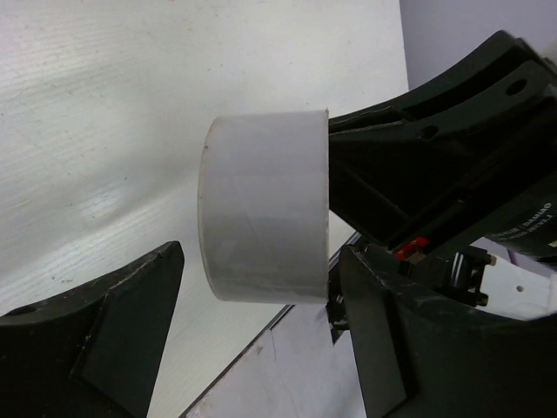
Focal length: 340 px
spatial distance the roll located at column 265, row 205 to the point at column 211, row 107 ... 7.2 inches
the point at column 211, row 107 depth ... 10.9 inches
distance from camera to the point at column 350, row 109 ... 16.9 inches
